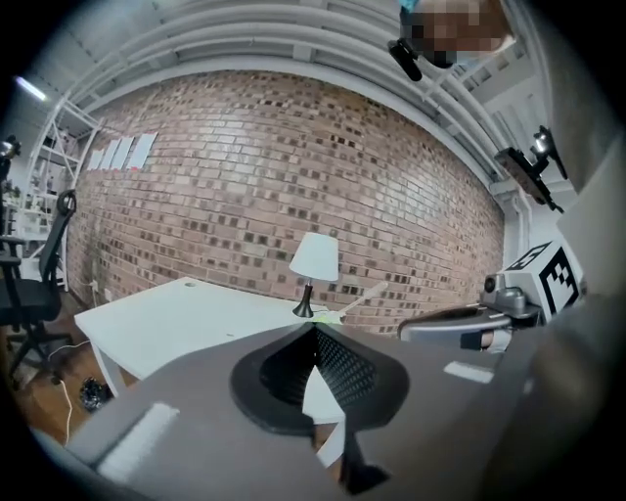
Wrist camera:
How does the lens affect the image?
Strong fisheye distortion with dark corners
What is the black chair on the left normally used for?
It is normally used for sitting on, such as at a desk.
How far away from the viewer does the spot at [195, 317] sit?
About 37.4 cm from the camera.
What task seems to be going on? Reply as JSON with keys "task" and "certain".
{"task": "unclear, possibly handling items at a white table", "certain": false}
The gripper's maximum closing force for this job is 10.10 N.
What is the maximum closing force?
10.10 N
